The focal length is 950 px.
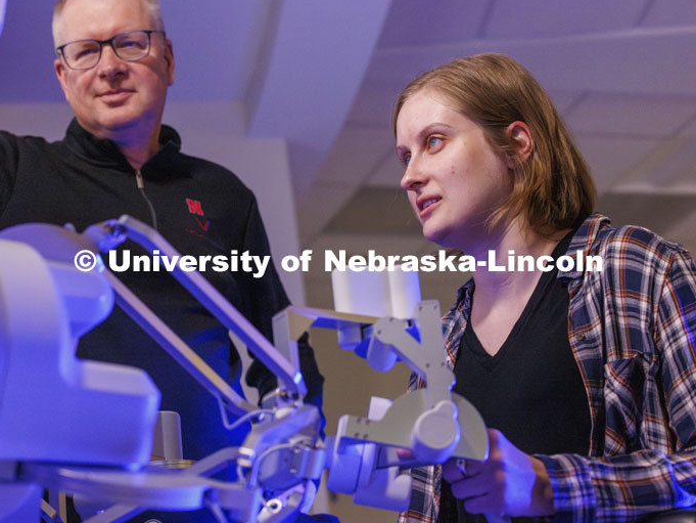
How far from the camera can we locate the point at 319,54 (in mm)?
3536

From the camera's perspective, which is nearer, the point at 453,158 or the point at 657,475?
the point at 657,475

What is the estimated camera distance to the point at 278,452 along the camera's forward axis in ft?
2.69

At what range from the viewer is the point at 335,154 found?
522cm

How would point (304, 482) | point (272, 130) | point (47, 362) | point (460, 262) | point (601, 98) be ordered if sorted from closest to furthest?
point (47, 362) → point (304, 482) → point (460, 262) → point (272, 130) → point (601, 98)

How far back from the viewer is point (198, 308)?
174 cm

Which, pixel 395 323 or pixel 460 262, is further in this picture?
pixel 460 262

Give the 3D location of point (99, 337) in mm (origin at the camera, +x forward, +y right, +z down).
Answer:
(1649, -434, 132)

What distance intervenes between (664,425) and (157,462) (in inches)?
23.8

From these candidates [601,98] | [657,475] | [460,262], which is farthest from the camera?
[601,98]

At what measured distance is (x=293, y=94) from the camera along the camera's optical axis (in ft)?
12.3

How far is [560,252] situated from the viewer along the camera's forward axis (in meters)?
1.38

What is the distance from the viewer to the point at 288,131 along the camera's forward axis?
157 inches

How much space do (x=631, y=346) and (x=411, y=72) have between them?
3.32m

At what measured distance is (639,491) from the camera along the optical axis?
39.9 inches

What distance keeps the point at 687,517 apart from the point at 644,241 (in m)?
0.42

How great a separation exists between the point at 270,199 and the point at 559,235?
2576 millimetres

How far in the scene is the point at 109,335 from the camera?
1651 mm

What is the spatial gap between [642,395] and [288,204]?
2.85 metres

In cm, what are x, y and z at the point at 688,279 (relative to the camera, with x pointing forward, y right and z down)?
(117, 42, 2)

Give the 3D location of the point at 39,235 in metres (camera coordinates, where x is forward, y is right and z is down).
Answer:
(0.80, -0.26, -0.02)

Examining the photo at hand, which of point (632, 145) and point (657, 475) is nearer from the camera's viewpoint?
point (657, 475)

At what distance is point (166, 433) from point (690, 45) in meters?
3.73
